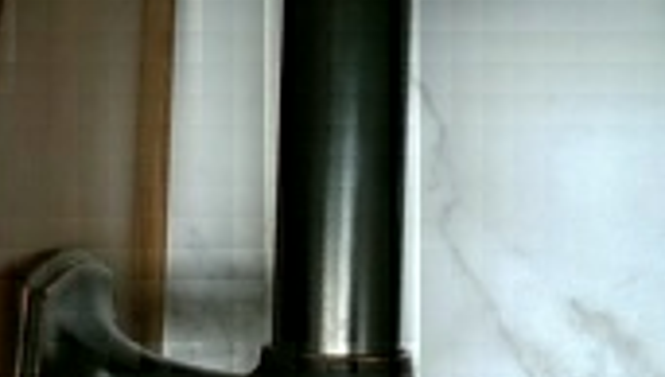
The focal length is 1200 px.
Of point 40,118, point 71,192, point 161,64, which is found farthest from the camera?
point 161,64

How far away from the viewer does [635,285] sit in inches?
10.77

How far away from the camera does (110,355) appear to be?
0.652ft

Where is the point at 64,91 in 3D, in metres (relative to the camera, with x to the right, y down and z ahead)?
(-0.046, -0.017, 0.203)

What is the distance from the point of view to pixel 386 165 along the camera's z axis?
0.199m

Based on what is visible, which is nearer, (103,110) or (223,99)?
(103,110)

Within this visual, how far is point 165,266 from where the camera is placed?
282 mm

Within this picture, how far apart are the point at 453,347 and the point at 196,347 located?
59 mm

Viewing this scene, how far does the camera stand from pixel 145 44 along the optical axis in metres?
0.257

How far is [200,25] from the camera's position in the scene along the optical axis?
280mm

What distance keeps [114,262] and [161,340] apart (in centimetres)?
4.4

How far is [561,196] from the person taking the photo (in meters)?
0.275

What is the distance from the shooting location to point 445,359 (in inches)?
10.98

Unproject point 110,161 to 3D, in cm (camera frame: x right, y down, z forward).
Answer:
(-4.4, -0.5, 23.6)

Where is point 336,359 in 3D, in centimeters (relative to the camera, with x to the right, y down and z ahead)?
(0.0, 2.7, 19.7)

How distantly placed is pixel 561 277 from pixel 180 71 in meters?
0.097

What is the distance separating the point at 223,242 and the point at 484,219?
0.060 meters

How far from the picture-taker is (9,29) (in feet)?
0.569

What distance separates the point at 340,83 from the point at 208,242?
0.096 metres

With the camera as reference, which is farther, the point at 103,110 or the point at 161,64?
the point at 161,64

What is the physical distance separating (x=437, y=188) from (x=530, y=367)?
0.144ft

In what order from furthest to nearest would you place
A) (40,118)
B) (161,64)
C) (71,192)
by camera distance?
(161,64)
(71,192)
(40,118)

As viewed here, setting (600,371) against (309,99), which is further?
(600,371)
